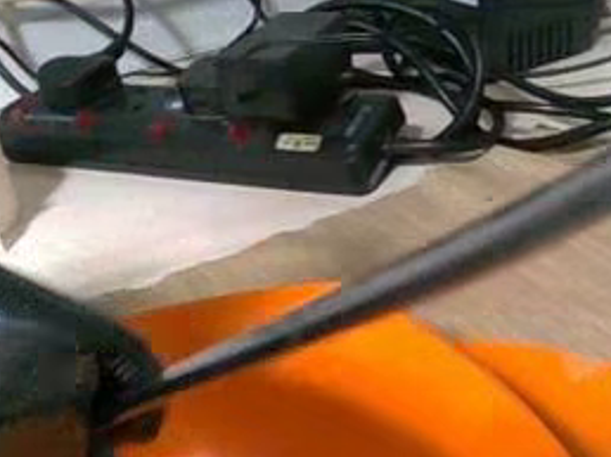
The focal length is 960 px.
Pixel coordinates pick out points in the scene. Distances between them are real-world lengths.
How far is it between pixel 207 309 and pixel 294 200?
0.675ft

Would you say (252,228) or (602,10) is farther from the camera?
(602,10)

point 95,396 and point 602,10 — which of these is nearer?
point 95,396

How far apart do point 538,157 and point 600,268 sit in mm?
109

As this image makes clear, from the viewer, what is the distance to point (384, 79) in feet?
1.867

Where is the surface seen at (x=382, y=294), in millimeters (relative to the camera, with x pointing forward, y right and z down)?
(81, 6, 6)

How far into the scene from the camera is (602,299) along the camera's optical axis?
1.157ft

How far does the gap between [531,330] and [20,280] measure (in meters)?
0.256

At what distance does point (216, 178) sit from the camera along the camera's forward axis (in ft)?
1.676

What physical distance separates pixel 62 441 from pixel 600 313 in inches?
11.40

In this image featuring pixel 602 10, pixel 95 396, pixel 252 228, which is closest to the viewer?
pixel 95 396

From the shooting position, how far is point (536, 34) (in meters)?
0.572

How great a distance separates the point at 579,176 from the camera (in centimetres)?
6.5

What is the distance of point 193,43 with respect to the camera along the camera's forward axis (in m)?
0.716

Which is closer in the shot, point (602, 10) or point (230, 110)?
point (230, 110)

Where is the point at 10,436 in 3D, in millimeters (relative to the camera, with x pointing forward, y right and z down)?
(75, -23, 16)

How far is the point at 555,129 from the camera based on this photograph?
0.485m

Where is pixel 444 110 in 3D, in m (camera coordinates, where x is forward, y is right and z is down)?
(0.538, 0.077, -0.067)

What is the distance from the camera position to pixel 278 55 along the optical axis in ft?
1.487

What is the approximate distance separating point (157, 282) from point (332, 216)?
0.090 metres

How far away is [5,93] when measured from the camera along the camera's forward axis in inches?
26.83

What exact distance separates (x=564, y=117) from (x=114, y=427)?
16.21 inches

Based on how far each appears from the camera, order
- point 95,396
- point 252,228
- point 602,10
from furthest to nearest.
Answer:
point 602,10 → point 252,228 → point 95,396
